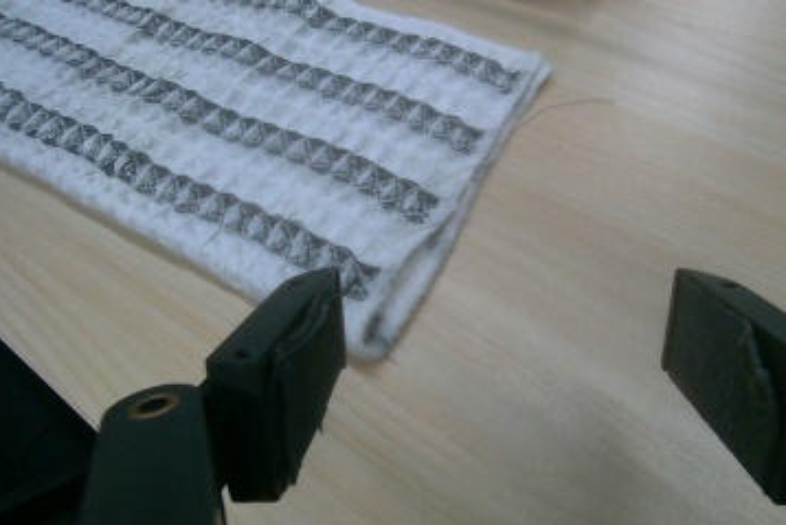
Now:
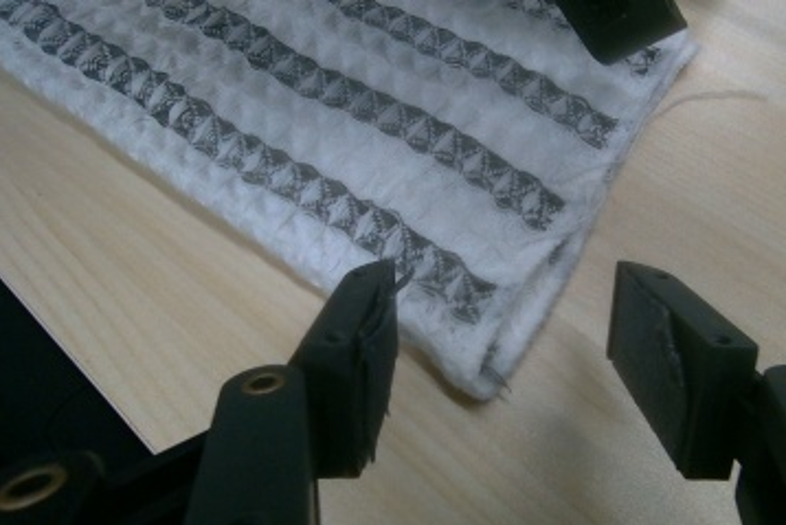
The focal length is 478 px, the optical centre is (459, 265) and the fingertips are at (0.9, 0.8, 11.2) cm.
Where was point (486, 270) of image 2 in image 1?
[372, 258]
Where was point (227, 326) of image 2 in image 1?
[163, 328]
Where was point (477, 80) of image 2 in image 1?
[369, 112]
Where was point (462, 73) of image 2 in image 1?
[357, 108]
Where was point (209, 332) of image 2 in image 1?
[149, 335]
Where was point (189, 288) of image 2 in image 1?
[131, 301]
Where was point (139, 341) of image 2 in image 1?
[90, 348]
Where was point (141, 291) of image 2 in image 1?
[91, 308]
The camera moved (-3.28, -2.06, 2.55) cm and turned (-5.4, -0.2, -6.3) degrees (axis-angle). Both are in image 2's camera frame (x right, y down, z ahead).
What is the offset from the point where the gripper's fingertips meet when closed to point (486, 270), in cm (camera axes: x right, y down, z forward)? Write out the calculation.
In image 1: (372, 258)
Lens distortion: small
With the camera's turn undone = (372, 258) rotated by (5.4, 0.2, 6.3) degrees = (377, 203)
Parallax in x = 377 - 486 = -109 px
Pixels from centre = 377 - 459 = -82 px
Depth = (focal length * move right - pixels from centre * move ahead) / parallax = (478 * (-3.28) - (-82) * 2.55) / (-109) = (-1567.84 - (-209.1)) / (-109) = -1358.74 / (-109) = 12.5 cm
Right of the camera = (x - centre x) * depth / focal length = (486 - 459) * 12.5 / 478 = 0.7 cm
Down from the camera = (y - centre y) * depth / focal length = (270 - 265) * 12.5 / 478 = 0.1 cm
Offset = (right, down, depth) - fingertips = (0.7, 0.1, 12.5) - (0.9, 0.8, 11.2) = (-0.2, -0.7, 1.3) cm
Between the fingers? maybe
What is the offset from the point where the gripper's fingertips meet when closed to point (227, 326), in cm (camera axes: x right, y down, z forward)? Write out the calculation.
In image 1: (163, 328)
Lens distortion: small
With the camera's turn undone = (163, 328) rotated by (5.4, 0.2, 6.3) degrees = (164, 250)
Parallax in y = 250 - 326 = -76 px
Pixels from centre = 250 - 265 = -15 px
Depth = (focal length * move down - pixels from centre * move ahead) / parallax = (478 * (-2.06) - (-15) * 2.55) / (-76) = (-984.68 - (-38.25)) / (-76) = -946.43 / (-76) = 12.5 cm
Right of the camera = (x - centre x) * depth / focal length = (227 - 459) * 12.5 / 478 = -6.1 cm
Down from the camera = (y - centre y) * depth / focal length = (326 - 265) * 12.5 / 478 = 1.6 cm
Offset = (right, down, depth) - fingertips = (-6.1, 1.6, 12.5) - (0.9, 0.8, 11.2) = (-7.0, 0.8, 1.3) cm
Between the fingers? no
